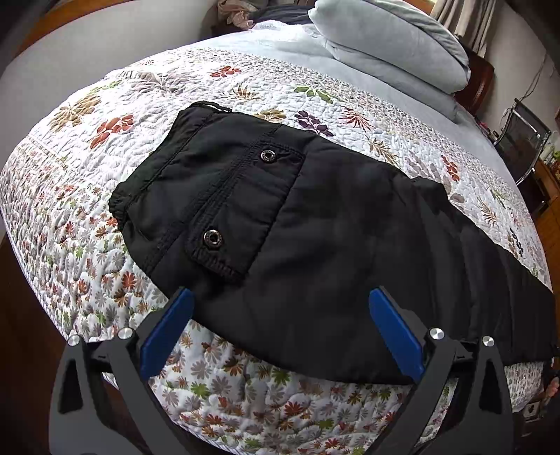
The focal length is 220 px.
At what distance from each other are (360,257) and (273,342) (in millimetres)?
85

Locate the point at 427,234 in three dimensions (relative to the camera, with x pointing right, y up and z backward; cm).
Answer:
(14.8, -0.5, -18.2)

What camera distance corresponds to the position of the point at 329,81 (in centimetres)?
50.4

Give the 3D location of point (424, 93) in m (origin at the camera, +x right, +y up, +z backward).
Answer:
(0.607, 0.578, -0.619)

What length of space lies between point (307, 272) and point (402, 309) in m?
0.067

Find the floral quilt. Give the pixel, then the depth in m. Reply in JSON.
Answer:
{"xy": [104, 147], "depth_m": 0.194}

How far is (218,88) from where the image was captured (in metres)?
0.338

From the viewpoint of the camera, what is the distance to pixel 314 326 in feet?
0.402

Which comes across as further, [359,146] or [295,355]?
[359,146]

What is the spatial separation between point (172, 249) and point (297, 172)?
11.1 centimetres

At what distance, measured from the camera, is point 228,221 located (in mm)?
140

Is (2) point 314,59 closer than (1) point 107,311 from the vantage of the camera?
No

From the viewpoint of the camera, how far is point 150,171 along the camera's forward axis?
14.8 centimetres

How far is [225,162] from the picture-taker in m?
0.160

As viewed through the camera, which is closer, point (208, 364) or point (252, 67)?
point (208, 364)

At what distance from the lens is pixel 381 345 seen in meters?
0.121

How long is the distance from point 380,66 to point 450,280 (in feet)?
2.900

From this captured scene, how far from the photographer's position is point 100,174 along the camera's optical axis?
0.575 ft

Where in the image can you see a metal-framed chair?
(521, 139)
